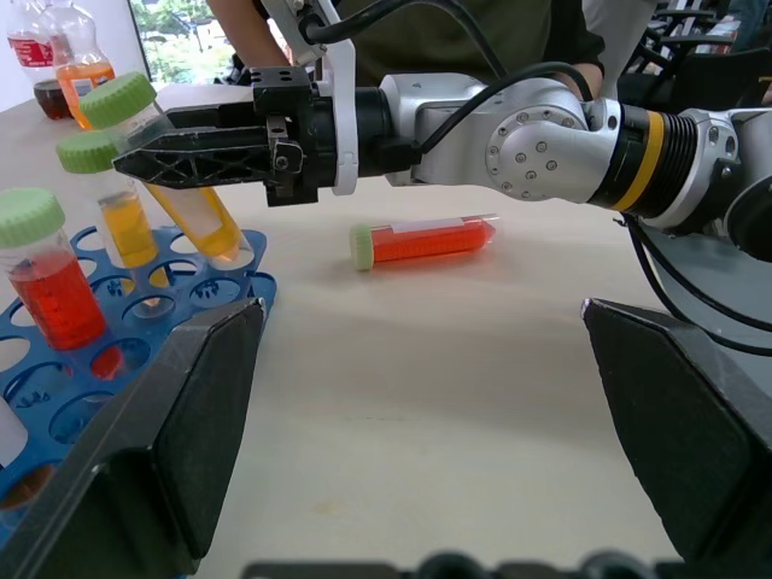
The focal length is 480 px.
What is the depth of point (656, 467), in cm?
7.7
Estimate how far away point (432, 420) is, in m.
0.27
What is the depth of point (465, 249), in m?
0.38
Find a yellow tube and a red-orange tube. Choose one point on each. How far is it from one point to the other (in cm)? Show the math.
Yellow tube: pixel (126, 217), depth ≈ 27.5 cm
Red-orange tube: pixel (425, 239), depth ≈ 37.0 cm
Difference in the image plane ≈ 18.2 cm
Depth difference = 37.0 - 27.5 = 9.5 cm
Total distance = √(difference in the image plane² + depth difference²) = √(18.2² + 9.5²) = 20.5 cm
